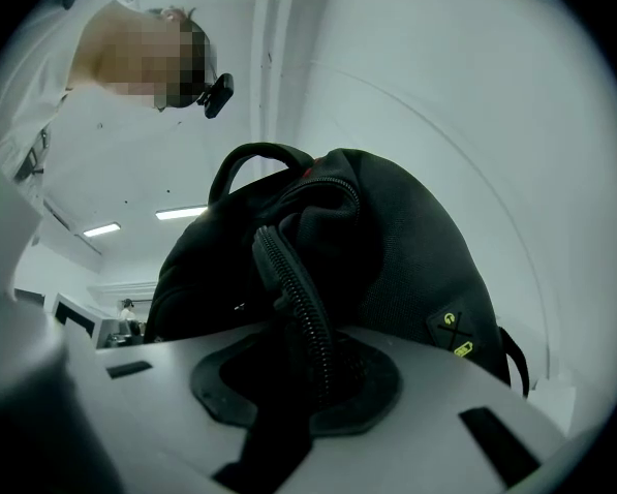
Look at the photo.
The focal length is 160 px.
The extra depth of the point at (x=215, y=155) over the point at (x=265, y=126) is 0.6 metres.
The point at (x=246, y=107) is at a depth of 1.5 metres.
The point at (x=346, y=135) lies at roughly 0.7 metres from the camera.
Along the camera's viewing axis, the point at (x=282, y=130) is 1.6 metres out.
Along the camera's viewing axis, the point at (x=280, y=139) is 1.7 metres out.
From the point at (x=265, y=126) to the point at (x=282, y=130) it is 0.4 metres.
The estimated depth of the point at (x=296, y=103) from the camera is 1.3 metres.
